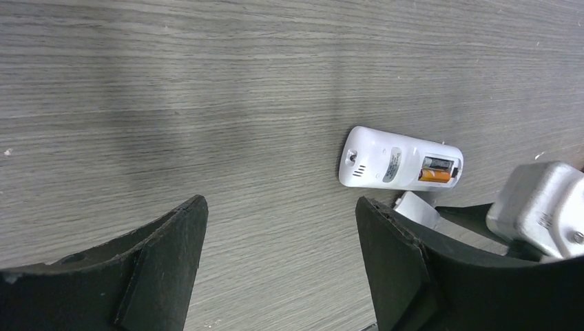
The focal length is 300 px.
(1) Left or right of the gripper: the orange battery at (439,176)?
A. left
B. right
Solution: B
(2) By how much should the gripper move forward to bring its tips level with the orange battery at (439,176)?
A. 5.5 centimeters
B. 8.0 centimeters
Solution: B
